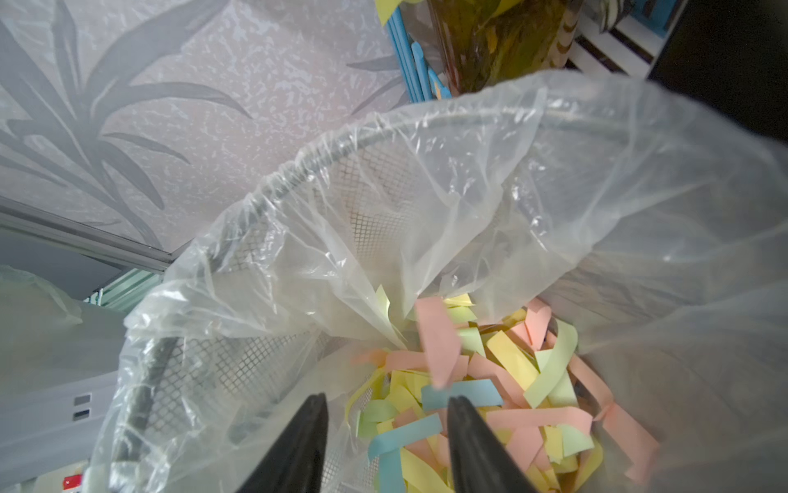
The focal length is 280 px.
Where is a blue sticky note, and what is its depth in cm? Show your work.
Pixel: (480, 391)
Opposite edges: (421, 398), (498, 391)
Size in the image = √((498 − 421)² + (398 − 391)²) = 77 px
Actual size ≈ 6.4 cm
Distance = focal length × actual size / size in the image = 280 × 6.4 / 77 = 23.3 cm
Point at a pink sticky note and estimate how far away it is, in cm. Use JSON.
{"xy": [630, 435], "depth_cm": 15.7}
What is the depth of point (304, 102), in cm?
41.5
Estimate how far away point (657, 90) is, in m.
0.074
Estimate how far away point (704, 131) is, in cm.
6.8
